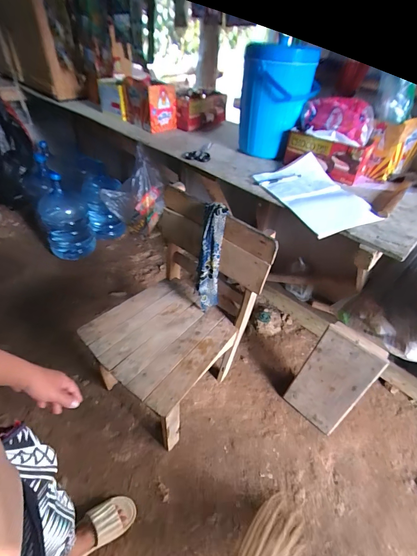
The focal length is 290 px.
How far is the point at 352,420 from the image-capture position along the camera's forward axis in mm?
1190

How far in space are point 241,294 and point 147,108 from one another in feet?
2.699

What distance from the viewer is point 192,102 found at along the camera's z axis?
1.153 metres

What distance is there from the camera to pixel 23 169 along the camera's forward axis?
5.732ft

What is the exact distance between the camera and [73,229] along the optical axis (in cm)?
179.0

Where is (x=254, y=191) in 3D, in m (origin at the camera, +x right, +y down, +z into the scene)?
(0.132, -0.246, 0.816)

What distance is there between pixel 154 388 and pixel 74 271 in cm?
145.0

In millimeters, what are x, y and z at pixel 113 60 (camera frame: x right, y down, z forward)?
(-434, -993, 1306)

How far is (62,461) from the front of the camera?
0.989m

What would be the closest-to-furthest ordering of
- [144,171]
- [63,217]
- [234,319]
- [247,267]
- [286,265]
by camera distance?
1. [247,267]
2. [234,319]
3. [144,171]
4. [286,265]
5. [63,217]

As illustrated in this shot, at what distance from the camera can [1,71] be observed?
6.050 ft

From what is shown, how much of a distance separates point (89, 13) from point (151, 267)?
1210mm

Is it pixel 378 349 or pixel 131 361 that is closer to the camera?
pixel 131 361

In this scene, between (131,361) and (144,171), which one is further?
(144,171)

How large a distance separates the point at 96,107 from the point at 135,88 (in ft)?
1.040

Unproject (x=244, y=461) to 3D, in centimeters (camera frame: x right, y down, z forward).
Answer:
(13.4, 67.7, 105.4)

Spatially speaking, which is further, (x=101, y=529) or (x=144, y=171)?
(x=144, y=171)

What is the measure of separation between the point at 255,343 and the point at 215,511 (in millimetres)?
711

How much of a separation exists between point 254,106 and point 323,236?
1.661 ft

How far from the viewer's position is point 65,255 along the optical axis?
1804 mm

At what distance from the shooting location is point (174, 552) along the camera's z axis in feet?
2.875

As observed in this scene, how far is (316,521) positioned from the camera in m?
0.951

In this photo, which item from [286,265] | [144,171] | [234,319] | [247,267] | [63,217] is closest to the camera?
[247,267]
